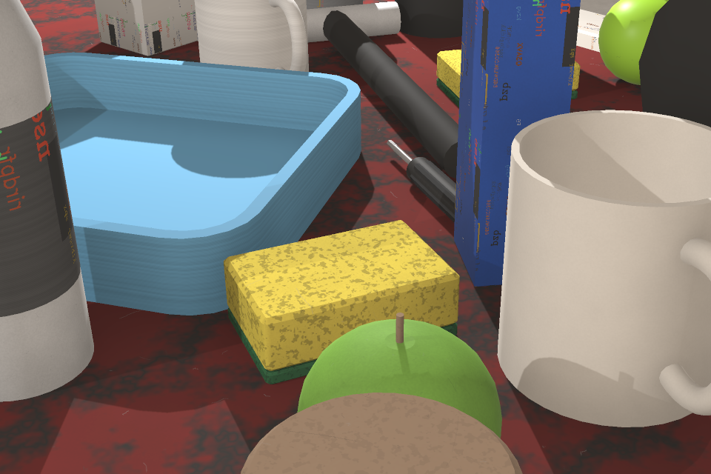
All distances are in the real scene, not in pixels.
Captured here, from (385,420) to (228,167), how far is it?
0.399 m

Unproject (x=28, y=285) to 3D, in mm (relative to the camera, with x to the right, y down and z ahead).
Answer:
(-125, 19, 372)

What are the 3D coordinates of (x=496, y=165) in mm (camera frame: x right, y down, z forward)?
(63, -32, 433)

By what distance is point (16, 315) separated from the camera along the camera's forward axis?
1.228 feet

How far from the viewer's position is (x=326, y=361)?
317mm

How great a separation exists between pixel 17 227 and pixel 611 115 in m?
0.241

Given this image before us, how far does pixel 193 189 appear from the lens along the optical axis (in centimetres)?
55.6

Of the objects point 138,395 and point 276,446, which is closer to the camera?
point 276,446

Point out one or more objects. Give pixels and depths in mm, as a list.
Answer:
- hammer (386, 72): 665 mm
- mug (253, 33): 652 mm

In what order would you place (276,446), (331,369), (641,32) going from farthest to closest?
(641,32)
(331,369)
(276,446)

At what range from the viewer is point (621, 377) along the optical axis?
36.1 centimetres

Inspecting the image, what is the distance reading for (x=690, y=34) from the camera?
39.9 centimetres

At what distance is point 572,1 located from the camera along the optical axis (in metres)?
0.401

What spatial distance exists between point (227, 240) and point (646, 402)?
0.190 m

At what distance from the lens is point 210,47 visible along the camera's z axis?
66.6 centimetres

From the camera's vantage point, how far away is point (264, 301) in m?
0.395

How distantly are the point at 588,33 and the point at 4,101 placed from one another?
4.588 feet

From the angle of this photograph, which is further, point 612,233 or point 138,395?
point 138,395
